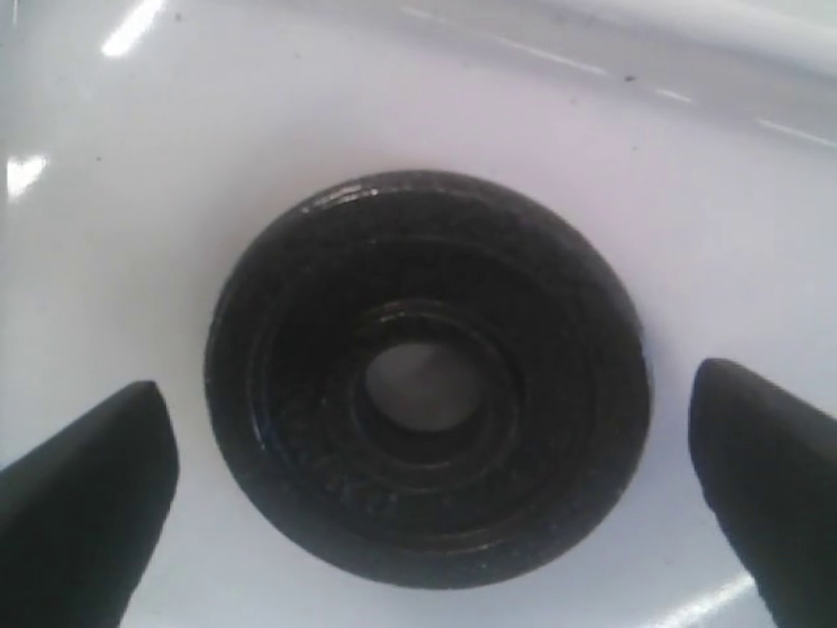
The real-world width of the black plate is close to 3.5 inches.
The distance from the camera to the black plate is 5.4 inches.
